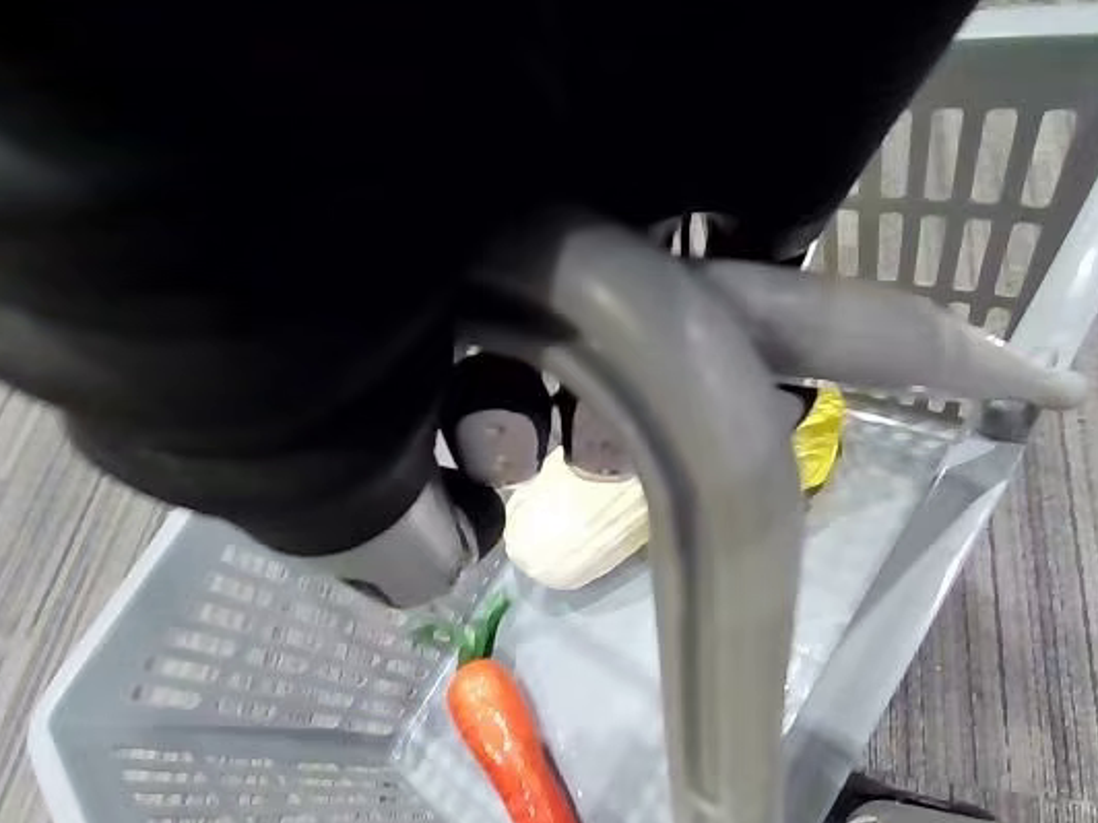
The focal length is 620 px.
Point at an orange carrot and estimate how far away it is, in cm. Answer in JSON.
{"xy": [521, 778], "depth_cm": 35.2}
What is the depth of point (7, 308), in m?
0.051
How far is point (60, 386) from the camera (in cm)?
5.6
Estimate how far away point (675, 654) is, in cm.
7.7
